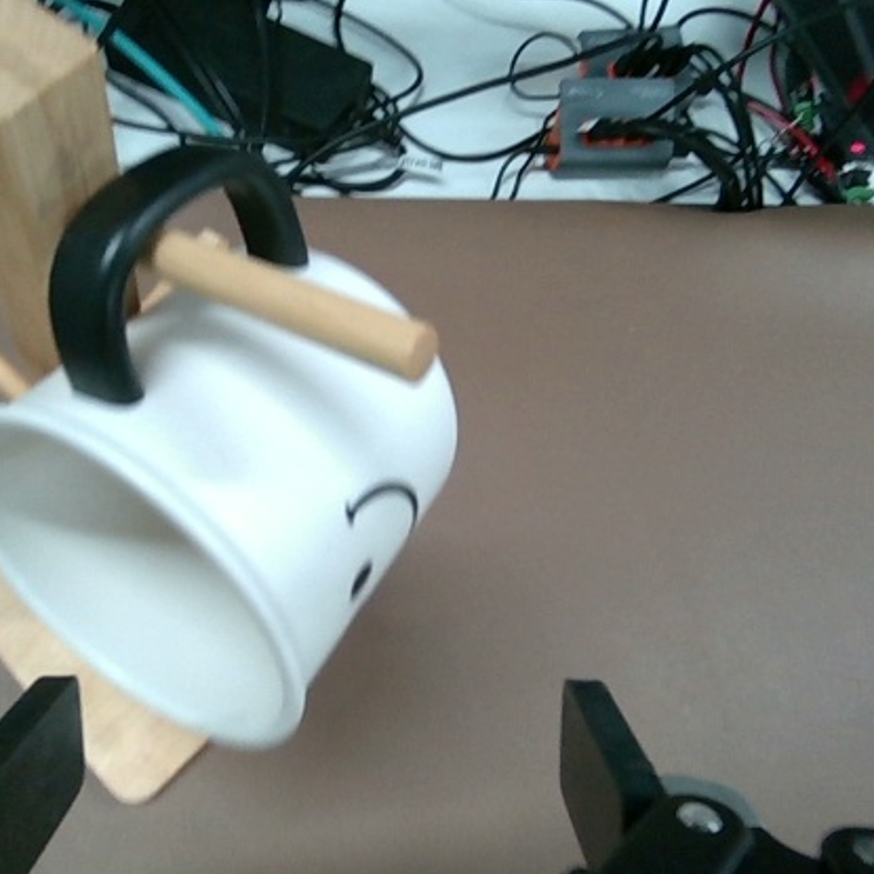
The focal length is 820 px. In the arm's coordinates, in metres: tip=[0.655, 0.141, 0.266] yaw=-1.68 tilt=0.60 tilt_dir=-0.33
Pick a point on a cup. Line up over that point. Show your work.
Cup: at (201, 495)
Going straight down, the gripper lands at: (277, 798)
Offset right in the image: about -0.025 m
Offset up in the image: about 0.033 m
Image right, in the arm's axes = (cos(yaw), sin(yaw)) = (cos(-1.68), sin(-1.68)) = (-0.109, -0.994)
Image up, in the arm's axes = (-sin(yaw), cos(yaw)) = (0.994, -0.109)
Move = offset right * image right + offset up * image up = -0.025 * (-0.109, -0.994) + 0.033 * (0.994, -0.109) = (0.036, 0.021) m
Target = tip + move = (0.655, 0.141) + (0.036, 0.021) = (0.691, 0.162) m
Length of the move = sqrt(0.036^2 + 0.021^2) = 0.042 m
Lined up already (within 0.02 m)? 0.042 >= 0.02, so no
